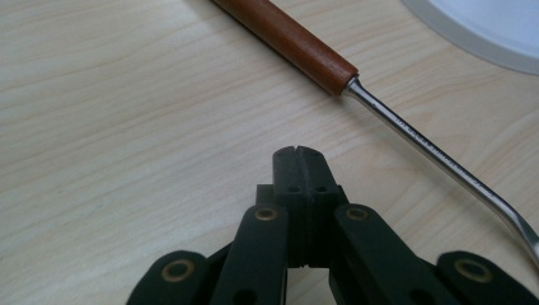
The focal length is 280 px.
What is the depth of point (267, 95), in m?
0.142
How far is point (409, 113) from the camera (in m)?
0.150
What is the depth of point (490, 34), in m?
0.165
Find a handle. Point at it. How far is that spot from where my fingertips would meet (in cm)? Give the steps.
Where the fingertips would meet: at (294, 168), depth ~ 11.2 cm
Handle: at (328, 69), depth ~ 13.3 cm
Forward = object depth - fingertip depth = 13.3 - 11.2 = 2.1 cm
Right of the fingertips ~ 1.8 cm
Down from the fingertips ~ -4.7 cm
Distance = sqrt(forward**2 + right**2 + down**2) = sqrt(2.1**2 + 1.8**2 + (-4.7)**2) = 5.5 cm
